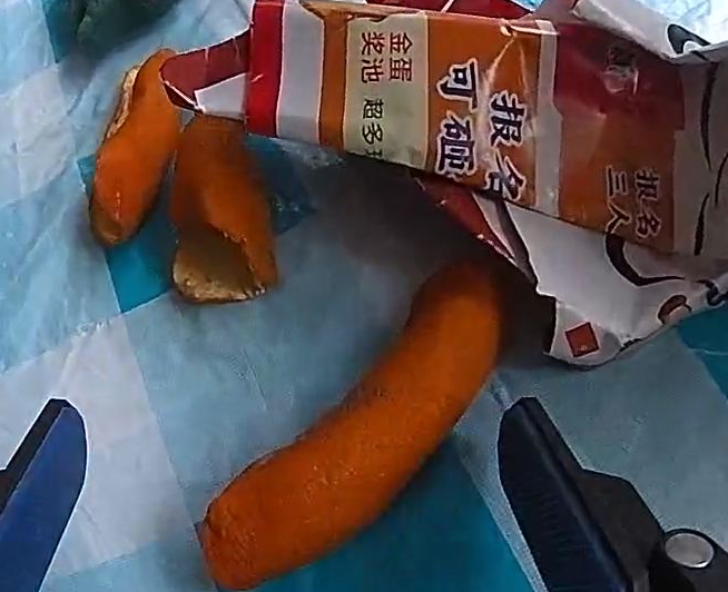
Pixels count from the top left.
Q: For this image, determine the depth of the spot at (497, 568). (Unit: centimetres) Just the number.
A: 12.0
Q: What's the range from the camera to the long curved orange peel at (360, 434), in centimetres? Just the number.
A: 12.0
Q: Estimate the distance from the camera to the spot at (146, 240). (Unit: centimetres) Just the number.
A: 16.9
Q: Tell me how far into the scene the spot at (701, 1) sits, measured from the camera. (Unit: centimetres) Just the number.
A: 17.7
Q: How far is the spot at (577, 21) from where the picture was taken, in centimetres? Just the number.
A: 13.0
